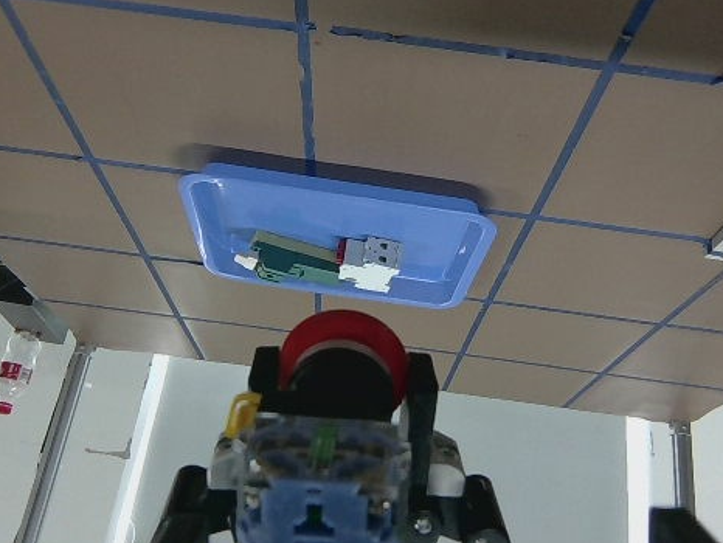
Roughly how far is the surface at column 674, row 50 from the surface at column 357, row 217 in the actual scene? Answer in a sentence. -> A straight line from the surface at column 674, row 50 to the surface at column 357, row 217 would be 38.4 centimeters long.
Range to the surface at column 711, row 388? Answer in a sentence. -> The surface at column 711, row 388 lies at roughly 119.8 centimeters from the camera.
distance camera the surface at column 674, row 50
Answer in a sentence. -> From the lens, the surface at column 674, row 50 is about 52.3 centimeters away.
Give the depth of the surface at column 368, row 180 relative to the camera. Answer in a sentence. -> In this image, the depth of the surface at column 368, row 180 is roughly 73.7 centimeters.
